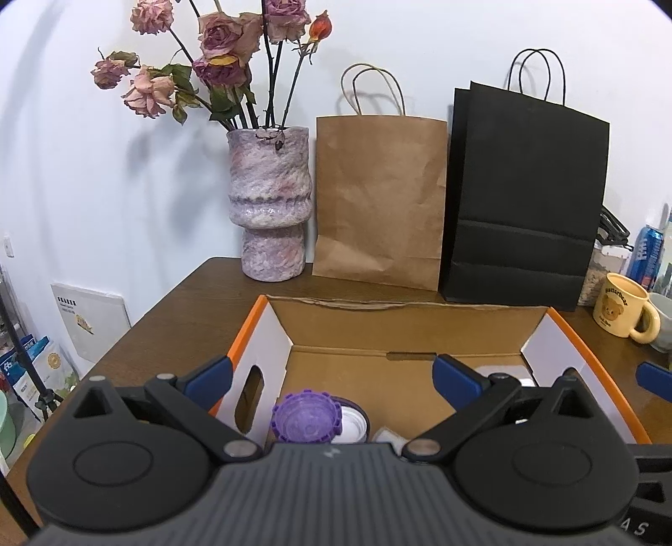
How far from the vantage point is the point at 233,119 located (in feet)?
1.282

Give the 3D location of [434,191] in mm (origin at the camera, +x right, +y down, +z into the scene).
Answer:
(156, -138, 458)

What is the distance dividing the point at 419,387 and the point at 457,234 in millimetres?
235

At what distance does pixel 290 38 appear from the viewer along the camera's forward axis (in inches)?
11.63

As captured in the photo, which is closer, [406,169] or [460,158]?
[460,158]

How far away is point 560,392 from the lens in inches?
3.01

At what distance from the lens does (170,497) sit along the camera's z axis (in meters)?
0.040

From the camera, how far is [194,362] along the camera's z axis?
329mm

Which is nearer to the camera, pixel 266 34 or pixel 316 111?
pixel 266 34

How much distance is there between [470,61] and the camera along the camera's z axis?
0.403m

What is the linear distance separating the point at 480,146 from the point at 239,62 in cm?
33.8

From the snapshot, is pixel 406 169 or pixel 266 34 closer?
pixel 266 34

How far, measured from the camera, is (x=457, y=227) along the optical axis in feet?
1.401

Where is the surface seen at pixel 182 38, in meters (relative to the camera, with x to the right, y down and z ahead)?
(-0.305, -0.485, 0.431)

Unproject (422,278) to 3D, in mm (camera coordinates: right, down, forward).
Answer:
(144, -3, 498)

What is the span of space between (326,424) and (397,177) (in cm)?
37.3

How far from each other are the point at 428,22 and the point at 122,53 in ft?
1.706

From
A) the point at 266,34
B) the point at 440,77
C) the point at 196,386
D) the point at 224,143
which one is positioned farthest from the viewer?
the point at 224,143

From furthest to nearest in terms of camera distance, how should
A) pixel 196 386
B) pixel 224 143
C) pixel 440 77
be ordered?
pixel 224 143, pixel 440 77, pixel 196 386

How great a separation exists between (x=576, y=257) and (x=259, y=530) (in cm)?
55.8

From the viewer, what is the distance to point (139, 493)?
3.8 centimetres

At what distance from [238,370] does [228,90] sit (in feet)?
1.214

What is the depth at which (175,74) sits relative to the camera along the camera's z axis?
0.366 meters
